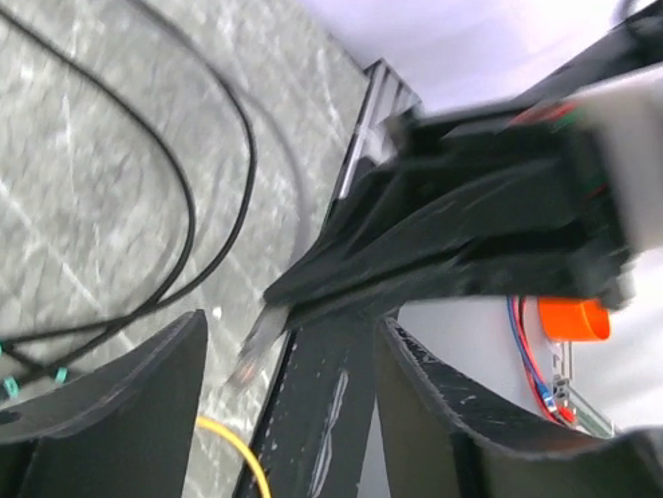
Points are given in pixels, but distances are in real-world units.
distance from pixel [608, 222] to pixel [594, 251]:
1.0 cm
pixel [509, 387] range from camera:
74.2 cm
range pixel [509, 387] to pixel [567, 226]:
63.3 cm
